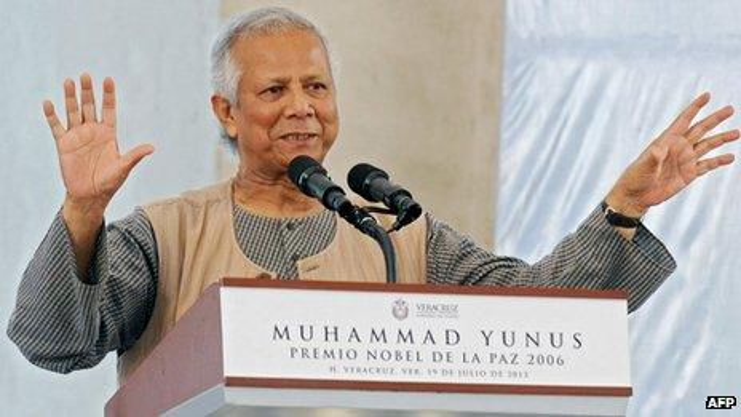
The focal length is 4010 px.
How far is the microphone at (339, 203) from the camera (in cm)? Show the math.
Opposite edges: (291, 160), (396, 270)
True size parallel to the image plane ≈ 23.7 cm
Apparent size = √((396 − 291)² + (270 − 160)²) = 152 px
Depth = focal length × true size / apparent size = 4010 × 23.7 / 152 = 625.2 cm
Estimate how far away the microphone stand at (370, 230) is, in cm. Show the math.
Opposite edges: (342, 203), (397, 280)
True size parallel to the image plane ≈ 14.6 cm
Apparent size = √((397 − 342)² + (280 − 203)²) = 95 px
Depth = focal length × true size / apparent size = 4010 × 14.6 / 95 = 616.3 cm
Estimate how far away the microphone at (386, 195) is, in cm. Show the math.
Opposite edges: (355, 164), (411, 223)
True size parallel to the image plane ≈ 12.9 cm
Apparent size = √((411 − 355)² + (223 − 164)²) = 81 px
Depth = focal length × true size / apparent size = 4010 × 12.9 / 81 = 638.6 cm
